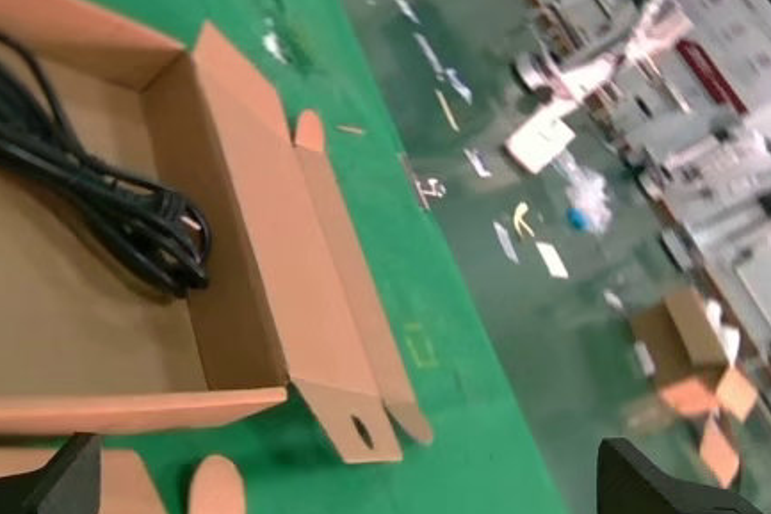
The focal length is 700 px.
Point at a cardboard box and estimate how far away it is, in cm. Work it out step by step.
Position in the image: (698, 381)
Edge pixels: (656, 387), (722, 348)
Apparent size = sqrt((722 - 656)^2 + (387 - 348)^2) = 77 px
Actual size ≈ 40.0 cm
Distance from the camera = focal length * actual size / apparent size = 700 * 40.0 / 77 = 363.6 cm
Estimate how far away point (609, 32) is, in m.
5.546
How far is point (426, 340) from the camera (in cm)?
63.2
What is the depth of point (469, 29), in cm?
548.8
